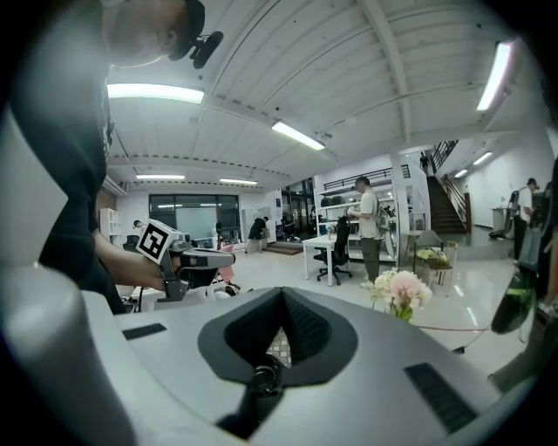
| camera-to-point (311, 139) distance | 6.5 feet |
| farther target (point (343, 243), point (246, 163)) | point (246, 163) |
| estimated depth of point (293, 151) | 9.9 feet |
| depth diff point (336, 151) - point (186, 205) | -4.0 feet |
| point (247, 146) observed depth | 8.6 feet |
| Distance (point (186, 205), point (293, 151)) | 14.0 feet |
